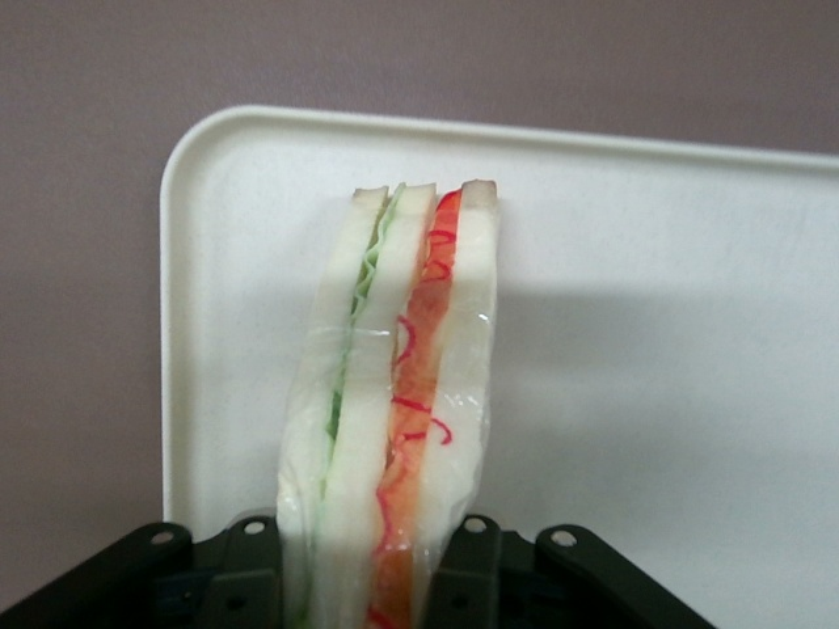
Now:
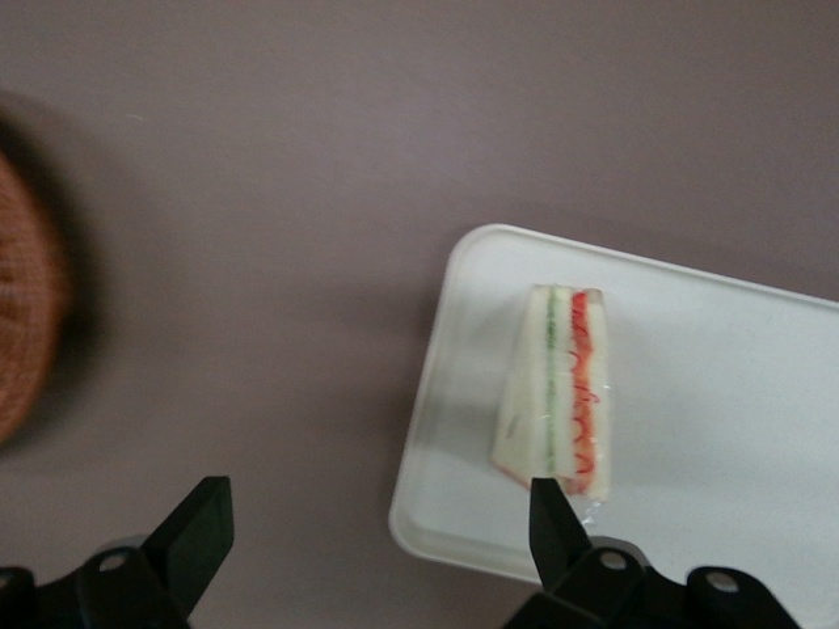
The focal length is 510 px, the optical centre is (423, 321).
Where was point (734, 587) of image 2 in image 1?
on the gripper
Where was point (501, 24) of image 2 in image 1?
out of view
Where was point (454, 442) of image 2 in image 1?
hidden
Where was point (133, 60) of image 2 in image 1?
out of view
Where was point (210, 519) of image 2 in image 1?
on the gripper
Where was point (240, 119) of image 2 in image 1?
out of view
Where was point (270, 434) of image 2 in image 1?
out of view
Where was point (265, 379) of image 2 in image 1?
out of view
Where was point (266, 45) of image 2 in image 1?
out of view
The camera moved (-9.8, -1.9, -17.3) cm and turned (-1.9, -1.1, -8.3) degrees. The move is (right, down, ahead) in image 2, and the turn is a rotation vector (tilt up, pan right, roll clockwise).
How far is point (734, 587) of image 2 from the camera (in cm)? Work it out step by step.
In image 1: it moves with the camera, so can't triangulate
Depth ≈ 9.3 cm
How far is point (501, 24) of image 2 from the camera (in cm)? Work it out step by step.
In image 1: out of view, so can't triangulate
Depth ≈ 32.9 cm
